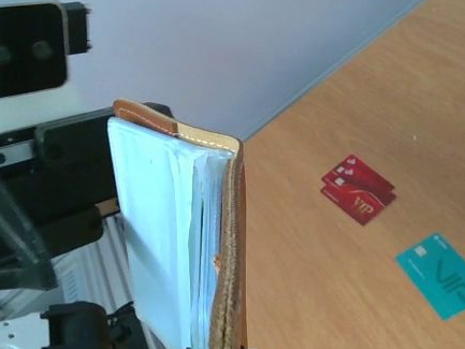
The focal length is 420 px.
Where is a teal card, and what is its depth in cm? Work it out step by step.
Position in the image: (446, 279)
Edges: (422, 292), (463, 260)
Span in pixels = sqrt((463 - 422)**2 + (292 - 260)**2) = 52 px
Real span ~ 5.3 cm
Depth = focal length * real span / span in pixels = 420 * 5.3 / 52 = 42.8 cm
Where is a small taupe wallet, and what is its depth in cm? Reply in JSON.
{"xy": [160, 158], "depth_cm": 13.4}
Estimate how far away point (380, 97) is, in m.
0.592
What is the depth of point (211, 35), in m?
0.642
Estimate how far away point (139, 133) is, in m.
0.143
